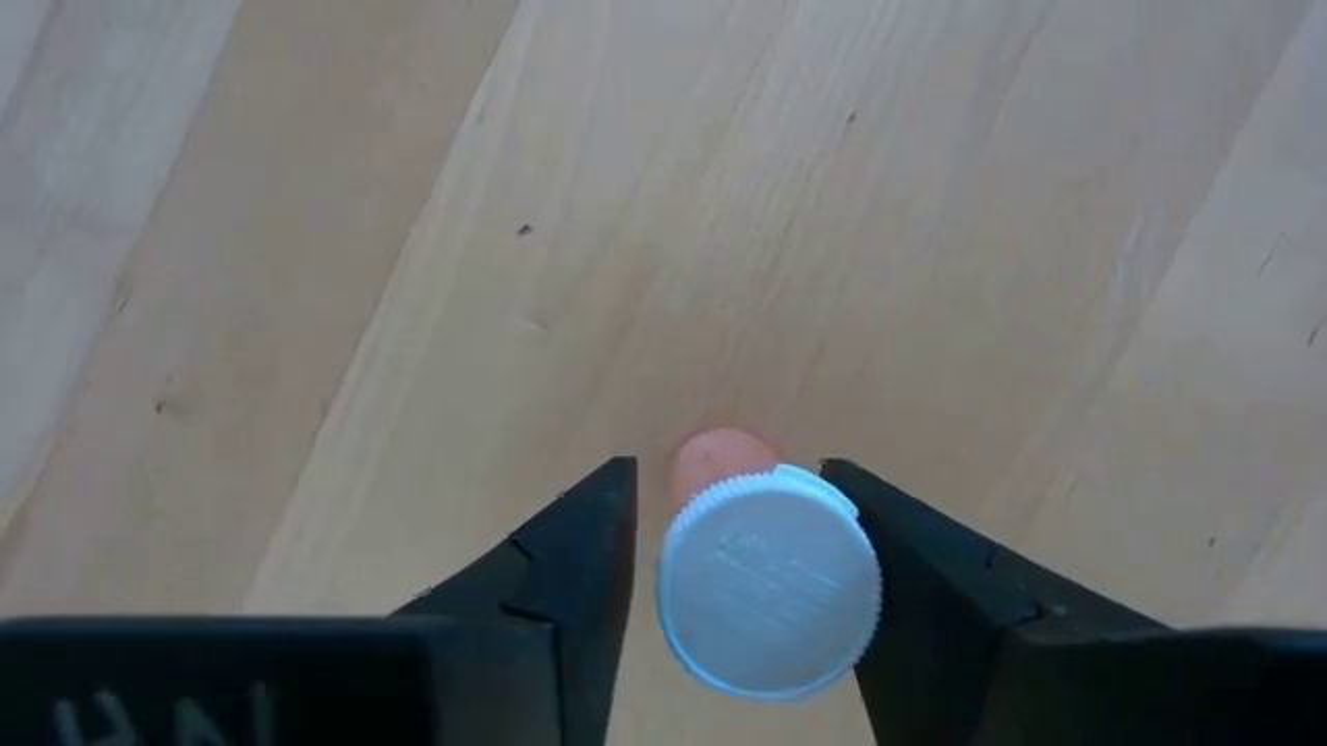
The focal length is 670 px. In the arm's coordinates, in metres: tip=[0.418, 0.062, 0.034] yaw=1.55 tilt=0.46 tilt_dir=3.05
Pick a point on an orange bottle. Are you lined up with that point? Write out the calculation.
Orange bottle: pixel (757, 570)
Spot straight below the gripper: (731, 496)
Gap right in the picture: about -0.002 m
Gap up in the picture: about -0.006 m
Picture right, in the arm's axes = (cos(yaw), sin(yaw)) = (cos(1.55), sin(1.55)) = (0.021, 1.000)
Picture up, in the arm's axes = (-sin(yaw), cos(yaw)) = (-1.000, 0.021)
Move = gap right * picture right + gap up * picture up = -0.002 * (0.021, 1.000) + (-0.006) * (-1.000, 0.021) = (0.006, -0.002) m
Goal = tip + move = (0.418, 0.062) + (0.006, -0.002) = (0.424, 0.060) m
Distance to move = sqrt(0.006^2 + (-0.002)^2) = 0.006 m
Lined up (within 0.02 m)? 0.006 < 0.02, so yes
